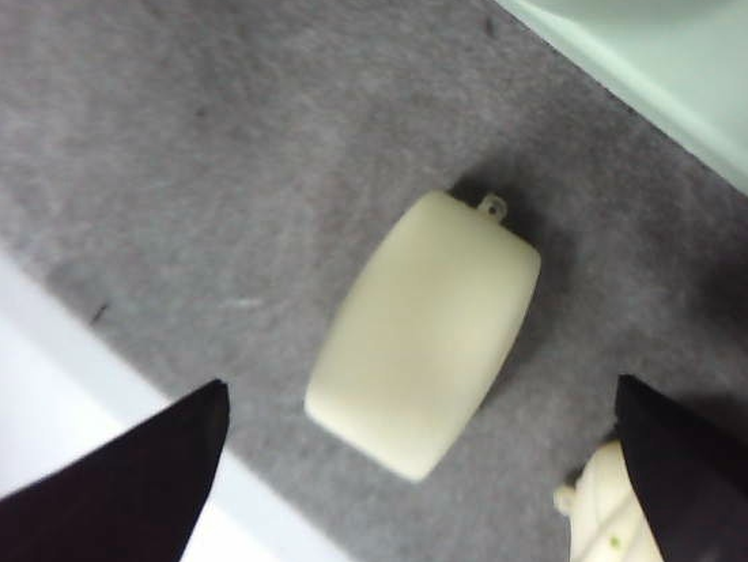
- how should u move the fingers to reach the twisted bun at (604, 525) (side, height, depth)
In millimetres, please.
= right 41, then down 38, then forward 5
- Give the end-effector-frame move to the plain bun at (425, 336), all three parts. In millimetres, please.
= left 0, then up 10, then forward 8
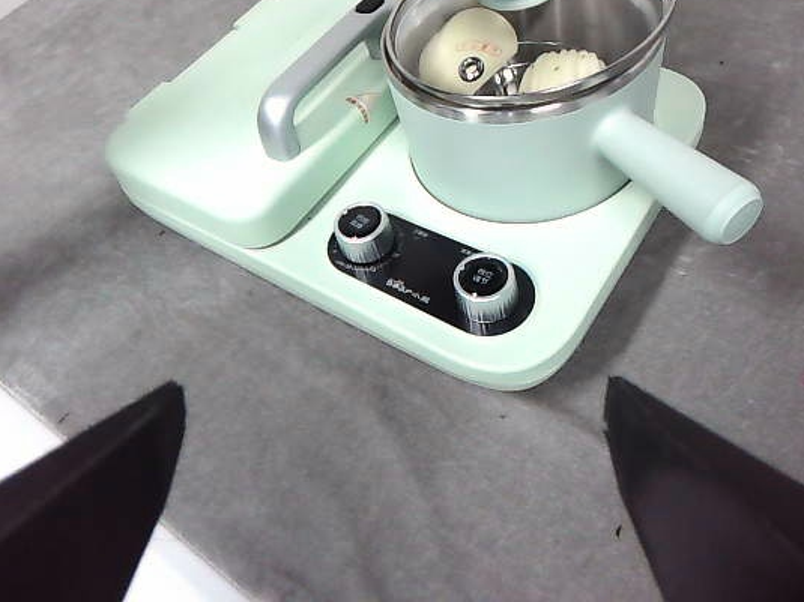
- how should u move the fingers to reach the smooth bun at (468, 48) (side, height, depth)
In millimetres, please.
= right 45, then up 31, then forward 321
